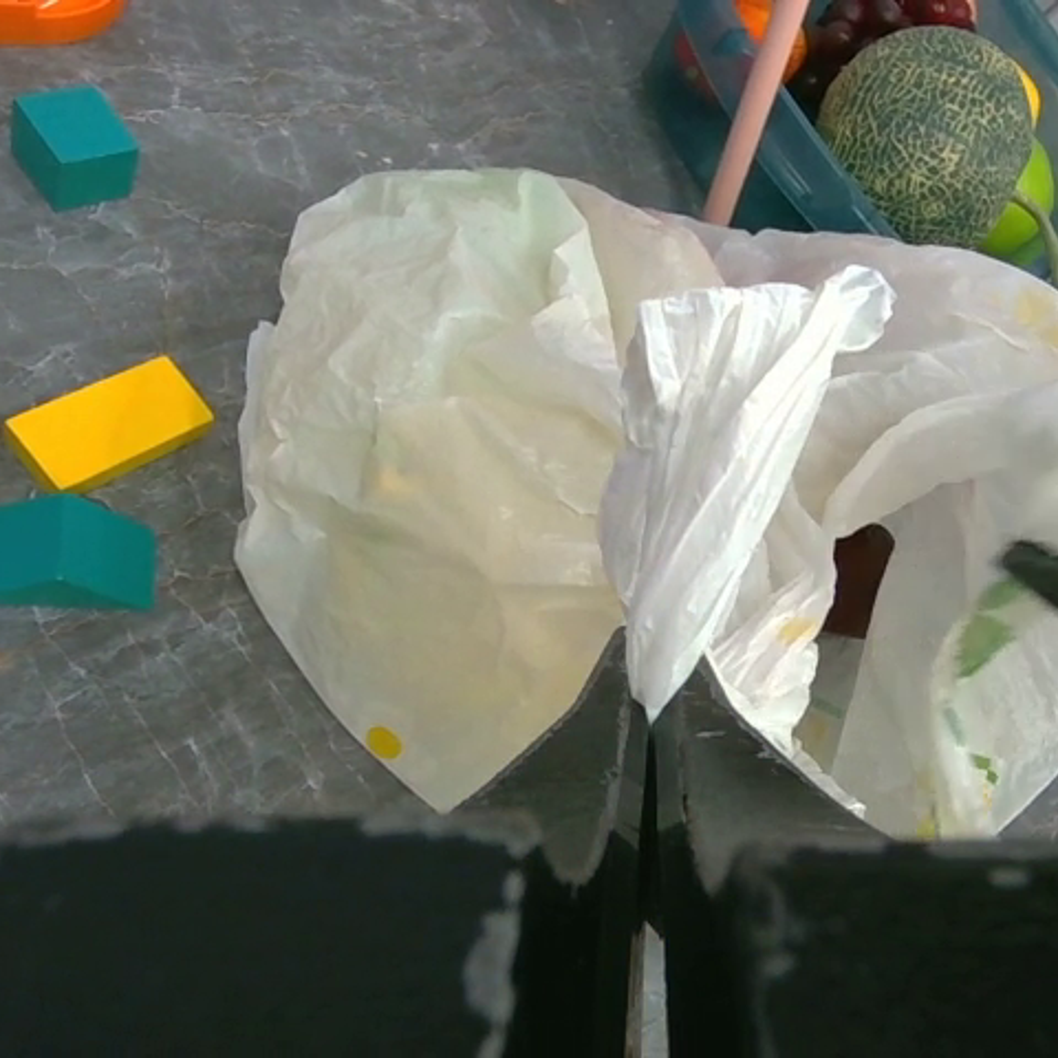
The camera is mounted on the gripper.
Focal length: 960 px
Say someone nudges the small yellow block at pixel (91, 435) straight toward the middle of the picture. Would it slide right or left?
Right.

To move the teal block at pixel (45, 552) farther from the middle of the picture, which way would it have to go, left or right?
Left.

